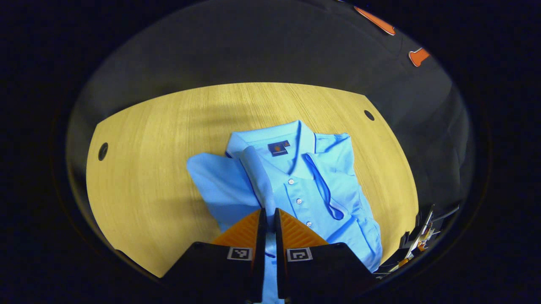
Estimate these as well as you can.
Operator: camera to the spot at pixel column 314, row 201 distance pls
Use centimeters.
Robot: roughly 20.0 cm
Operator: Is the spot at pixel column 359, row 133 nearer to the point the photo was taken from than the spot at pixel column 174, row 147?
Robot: no
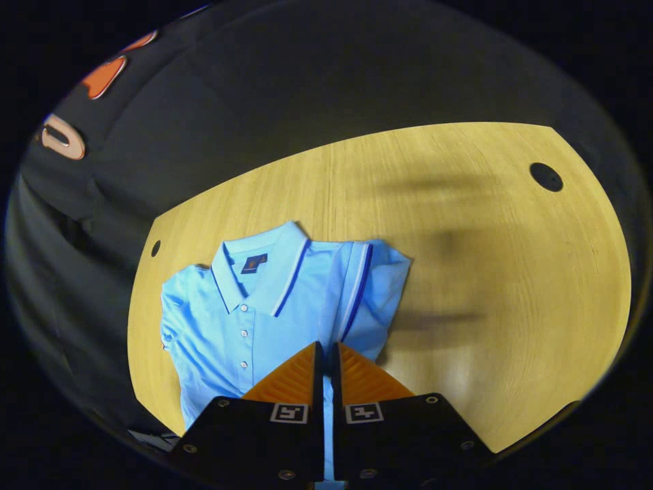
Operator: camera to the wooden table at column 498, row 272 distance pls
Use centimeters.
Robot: roughly 15.1 cm
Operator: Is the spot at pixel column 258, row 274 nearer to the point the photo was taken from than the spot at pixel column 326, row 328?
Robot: no
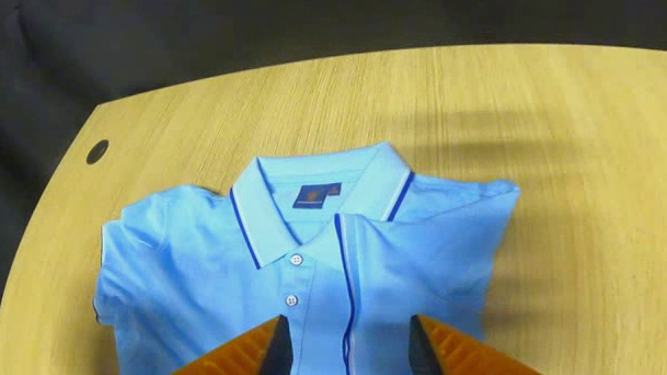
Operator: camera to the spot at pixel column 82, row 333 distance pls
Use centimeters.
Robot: roughly 28.9 cm
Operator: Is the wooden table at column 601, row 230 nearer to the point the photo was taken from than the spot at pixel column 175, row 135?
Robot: yes
